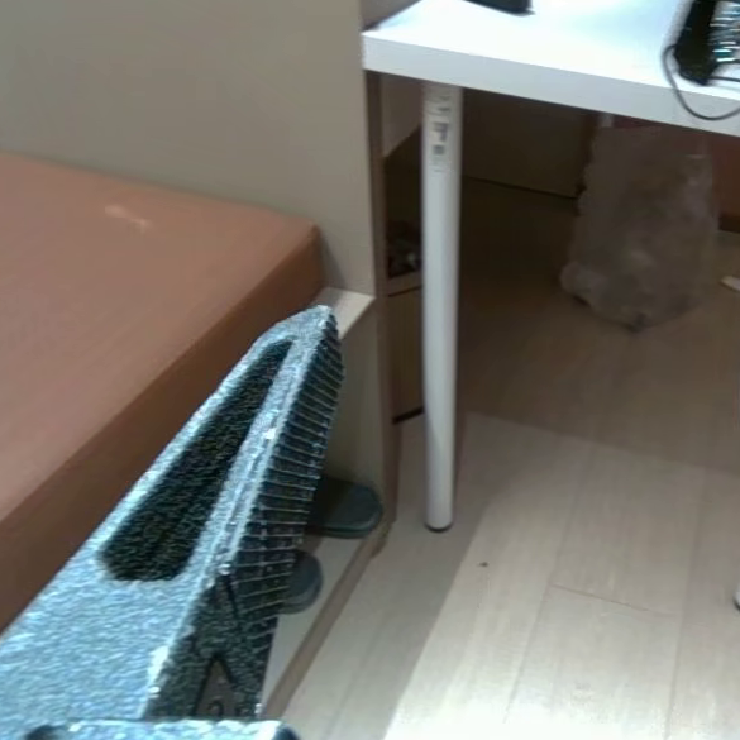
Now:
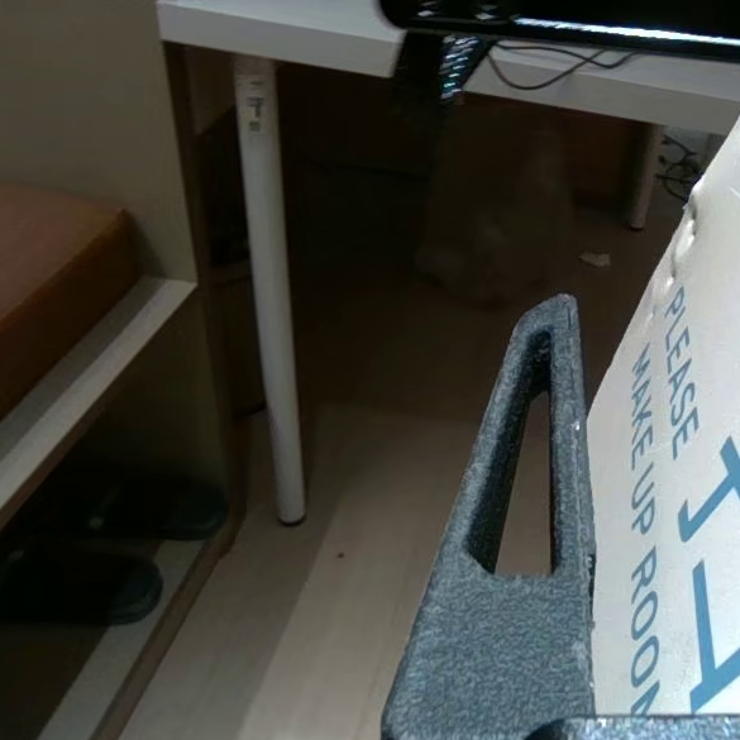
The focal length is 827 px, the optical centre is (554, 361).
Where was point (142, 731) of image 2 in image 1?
[299, 715]
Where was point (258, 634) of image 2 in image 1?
[406, 633]
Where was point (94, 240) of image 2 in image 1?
[289, 252]
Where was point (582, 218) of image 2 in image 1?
[726, 242]
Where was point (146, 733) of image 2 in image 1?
[303, 717]
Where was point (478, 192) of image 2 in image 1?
[627, 215]
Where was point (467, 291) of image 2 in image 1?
[610, 312]
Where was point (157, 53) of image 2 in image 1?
[359, 79]
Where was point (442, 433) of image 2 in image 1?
[584, 450]
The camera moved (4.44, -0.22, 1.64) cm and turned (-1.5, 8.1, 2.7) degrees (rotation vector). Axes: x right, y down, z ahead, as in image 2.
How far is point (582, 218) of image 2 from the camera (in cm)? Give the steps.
Same point in image 1: (726, 242)
Lens distortion: small
Without the rotation = (726, 242) rotated by (1.5, -8.1, -2.7) degrees = (601, 217)
Shift in x = 601 - 582 = 19 px
Pixels from centre = 601 - 554 = 47 px
Depth = (focal length * move right - pixels from centre * move ahead) / shift = (827 * 4.44 - 47 * 1.64) / 19 = (3671.88 - 77.08) / 19 = 3594.8 / 19 = 189.2 cm
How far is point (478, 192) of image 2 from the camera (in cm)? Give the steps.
Same point in image 1: (627, 215)
Lens distortion: small
Without the rotation = (627, 215) rotated by (1.5, -8.1, -2.7) degrees = (502, 192)
Shift in x = 502 - 478 = 24 px
Pixels from centre = 502 - 554 = -52 px
Depth = (focal length * move right - pixels from centre * move ahead) / shift = (827 * 4.44 - (-52) * 1.64) / 24 = (3671.88 - (-85.28)) / 24 = 3757.16 / 24 = 156.5 cm
